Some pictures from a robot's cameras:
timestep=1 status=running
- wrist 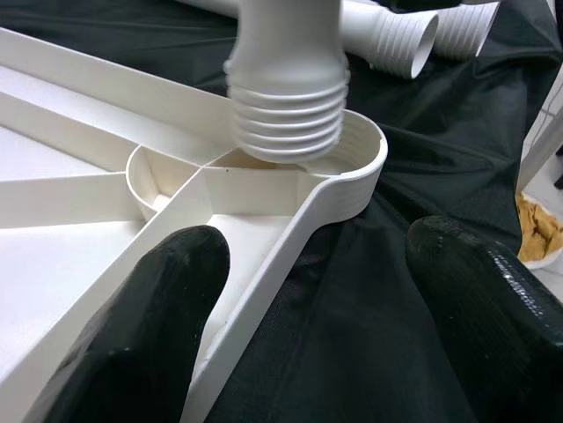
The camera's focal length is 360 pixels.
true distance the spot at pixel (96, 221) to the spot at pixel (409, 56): 9.5 inches
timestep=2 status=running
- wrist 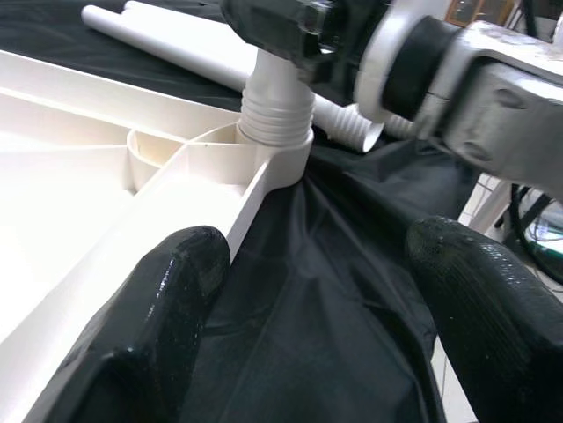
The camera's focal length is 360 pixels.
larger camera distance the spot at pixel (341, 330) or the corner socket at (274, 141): the corner socket at (274, 141)
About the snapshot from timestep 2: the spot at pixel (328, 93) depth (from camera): 7.1 inches
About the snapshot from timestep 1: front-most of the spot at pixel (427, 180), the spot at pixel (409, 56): the spot at pixel (427, 180)
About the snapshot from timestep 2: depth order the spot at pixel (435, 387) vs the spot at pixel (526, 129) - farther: the spot at pixel (435, 387)
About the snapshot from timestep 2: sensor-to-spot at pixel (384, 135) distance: 14.1 inches
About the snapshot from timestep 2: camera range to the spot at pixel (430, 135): 6.1 inches
